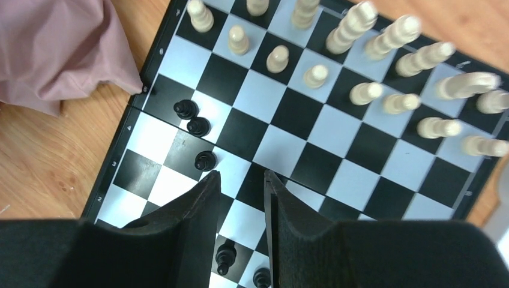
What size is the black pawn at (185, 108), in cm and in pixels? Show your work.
Actual size ~ 1.5 cm
Edges: (182, 100), (190, 119)
Size in pixels = sqrt((190 - 182)**2 + (119 - 100)**2) = 21 px
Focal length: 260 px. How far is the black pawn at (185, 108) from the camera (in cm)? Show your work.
Distance = focal length * actual size / size in pixels = 260 * 1.5 / 21 = 18.6 cm
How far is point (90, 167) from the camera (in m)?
0.224
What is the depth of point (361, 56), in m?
0.194
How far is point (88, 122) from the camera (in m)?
0.221
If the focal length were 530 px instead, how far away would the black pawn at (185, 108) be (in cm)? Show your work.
Distance = focal length * actual size / size in pixels = 530 * 1.5 / 21 = 37.9 cm
